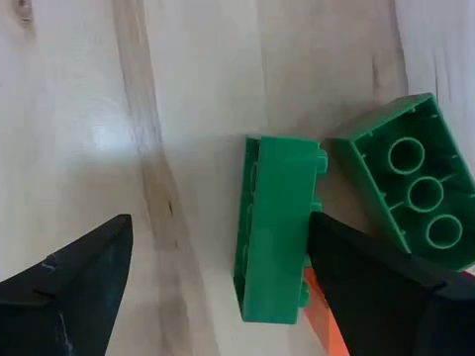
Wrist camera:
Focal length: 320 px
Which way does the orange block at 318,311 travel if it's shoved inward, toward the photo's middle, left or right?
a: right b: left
b: left
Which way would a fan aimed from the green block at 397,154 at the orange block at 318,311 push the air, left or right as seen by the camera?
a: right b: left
b: left
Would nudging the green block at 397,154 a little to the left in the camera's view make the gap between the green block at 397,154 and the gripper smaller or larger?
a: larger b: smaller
b: smaller
